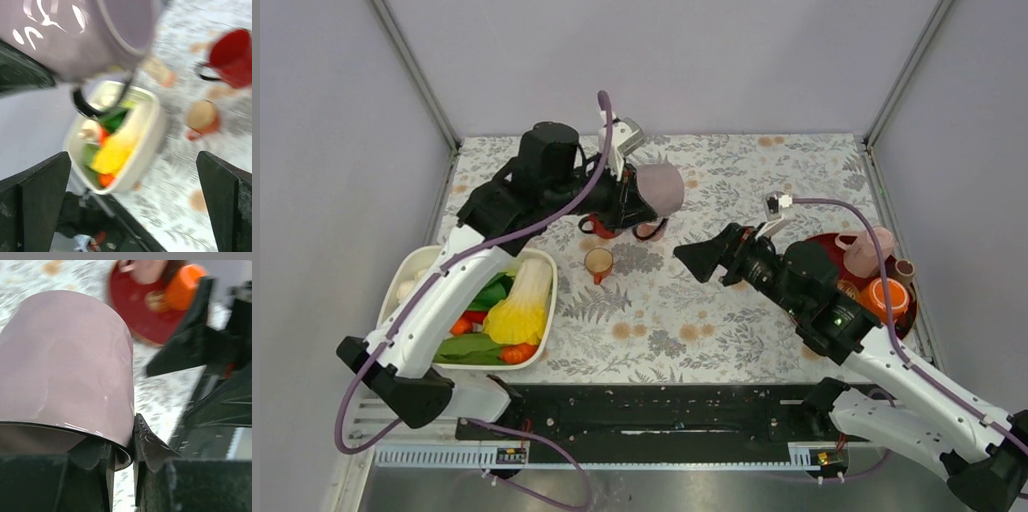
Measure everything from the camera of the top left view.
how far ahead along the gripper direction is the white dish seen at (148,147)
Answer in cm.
~21.6 centimeters
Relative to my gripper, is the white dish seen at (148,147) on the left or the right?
Right
